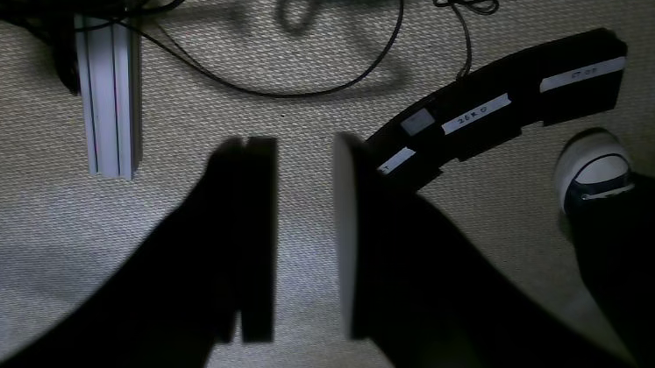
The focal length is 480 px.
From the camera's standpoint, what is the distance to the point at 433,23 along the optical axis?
0.602 m

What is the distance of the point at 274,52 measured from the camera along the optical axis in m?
0.607

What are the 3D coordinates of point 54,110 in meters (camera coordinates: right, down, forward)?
(-0.364, -0.097, 0.618)

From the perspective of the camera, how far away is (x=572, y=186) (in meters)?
0.700

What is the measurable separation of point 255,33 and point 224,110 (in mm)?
116

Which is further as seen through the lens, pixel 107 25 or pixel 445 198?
pixel 445 198

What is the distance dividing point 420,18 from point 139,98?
37.2 cm

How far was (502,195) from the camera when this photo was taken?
753mm

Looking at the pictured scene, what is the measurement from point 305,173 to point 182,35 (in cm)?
25.9

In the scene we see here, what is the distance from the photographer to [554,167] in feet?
2.388

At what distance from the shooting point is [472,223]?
0.782m

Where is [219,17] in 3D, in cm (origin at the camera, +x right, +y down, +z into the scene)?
(-13.1, -20.1, 57.2)

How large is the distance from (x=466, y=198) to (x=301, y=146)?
269mm

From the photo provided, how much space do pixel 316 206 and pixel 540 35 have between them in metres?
0.386

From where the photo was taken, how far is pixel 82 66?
57.2 centimetres

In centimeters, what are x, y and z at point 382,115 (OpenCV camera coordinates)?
(7.5, -9.5, 67.2)

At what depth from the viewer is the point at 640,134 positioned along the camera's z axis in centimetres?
72.5

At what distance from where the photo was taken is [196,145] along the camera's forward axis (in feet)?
2.206

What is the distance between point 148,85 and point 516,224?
0.599 metres
